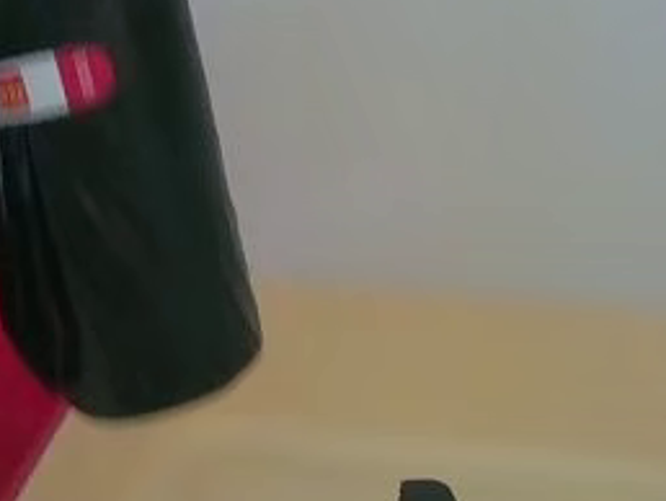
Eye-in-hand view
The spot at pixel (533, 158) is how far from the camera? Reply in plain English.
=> The spot at pixel (533, 158) sits about 18.6 inches away.
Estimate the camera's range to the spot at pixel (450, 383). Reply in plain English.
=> I'd estimate 17.2 inches.
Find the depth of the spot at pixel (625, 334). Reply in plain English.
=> Maybe 16.8 inches.
